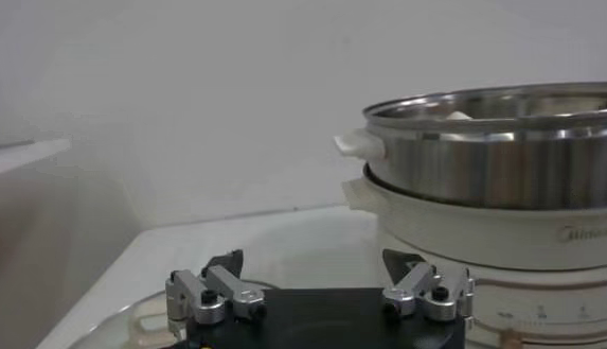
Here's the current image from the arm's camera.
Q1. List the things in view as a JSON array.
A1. ["gripper", "steamer", "clear lid", "white table", "wall"]

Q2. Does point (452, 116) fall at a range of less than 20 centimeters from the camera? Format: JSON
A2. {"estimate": false}

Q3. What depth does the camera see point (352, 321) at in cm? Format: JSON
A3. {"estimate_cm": 14.7}

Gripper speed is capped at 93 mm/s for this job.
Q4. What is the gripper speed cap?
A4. The gripper speed cap is 93 mm/s.

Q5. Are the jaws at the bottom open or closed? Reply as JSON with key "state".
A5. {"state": "open"}

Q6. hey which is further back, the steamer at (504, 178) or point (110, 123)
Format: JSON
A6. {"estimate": "point (110, 123)"}

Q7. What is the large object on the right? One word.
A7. Steamer

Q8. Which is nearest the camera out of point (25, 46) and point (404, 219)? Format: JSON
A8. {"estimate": "point (404, 219)"}

